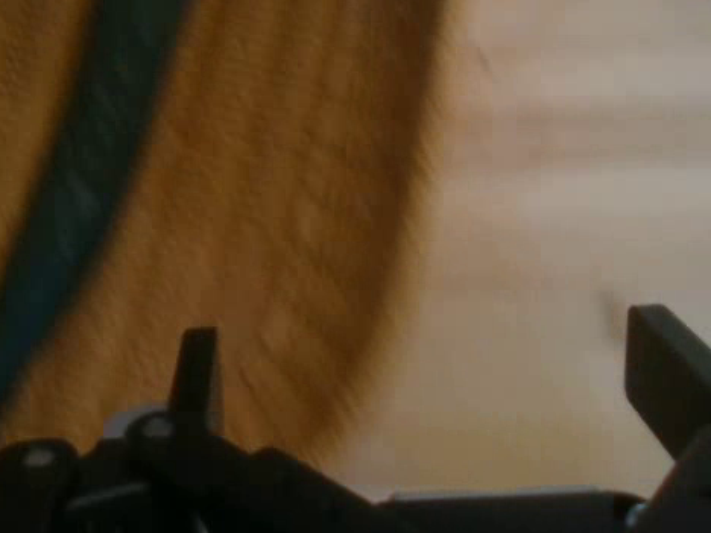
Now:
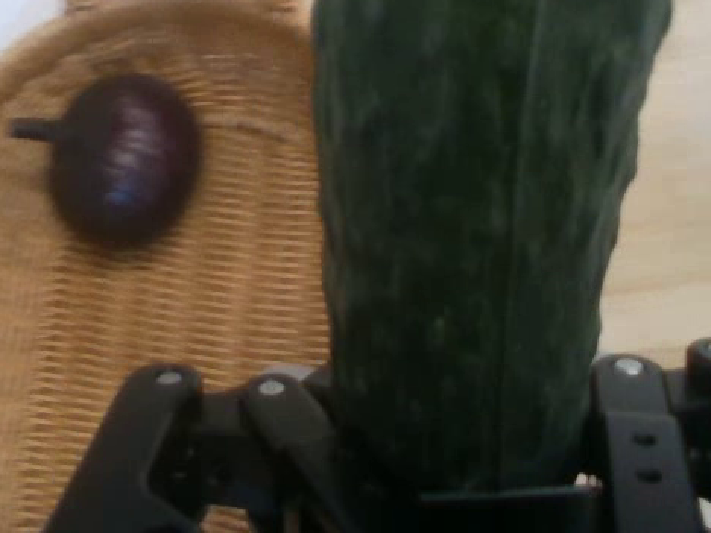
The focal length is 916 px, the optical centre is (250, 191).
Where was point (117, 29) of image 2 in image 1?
out of view
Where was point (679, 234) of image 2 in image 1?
out of view
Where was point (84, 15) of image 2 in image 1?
out of view
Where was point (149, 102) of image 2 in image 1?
out of view
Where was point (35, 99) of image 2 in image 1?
out of view
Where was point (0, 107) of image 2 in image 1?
out of view
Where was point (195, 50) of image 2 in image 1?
out of view
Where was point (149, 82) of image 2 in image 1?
out of view
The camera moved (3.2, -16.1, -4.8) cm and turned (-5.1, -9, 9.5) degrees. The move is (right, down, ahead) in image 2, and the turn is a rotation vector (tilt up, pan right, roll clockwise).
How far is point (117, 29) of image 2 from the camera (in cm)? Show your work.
Same point in image 1: out of view, so can't triangulate
Depth by eye ≈ 41.6 cm
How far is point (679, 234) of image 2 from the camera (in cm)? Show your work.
Same point in image 1: out of view, so can't triangulate
Depth by eye ≈ 38.3 cm
